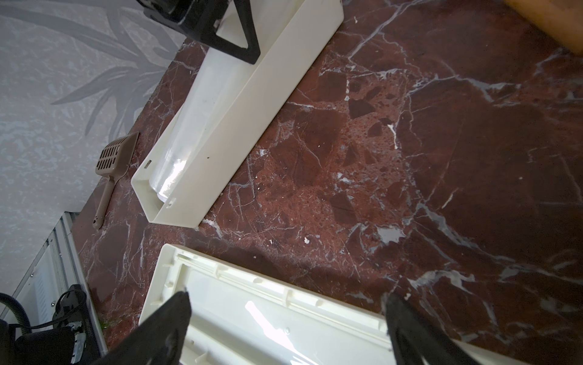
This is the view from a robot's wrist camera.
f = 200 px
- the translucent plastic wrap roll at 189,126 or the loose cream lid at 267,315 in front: the loose cream lid
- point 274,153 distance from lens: 264 millimeters
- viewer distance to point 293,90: 280 millimeters
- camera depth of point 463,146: 176 millimeters
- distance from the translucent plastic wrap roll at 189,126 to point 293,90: 143 millimeters
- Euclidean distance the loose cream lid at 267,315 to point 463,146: 231 millimeters
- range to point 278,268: 218 millimeters
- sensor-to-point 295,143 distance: 255 millimeters
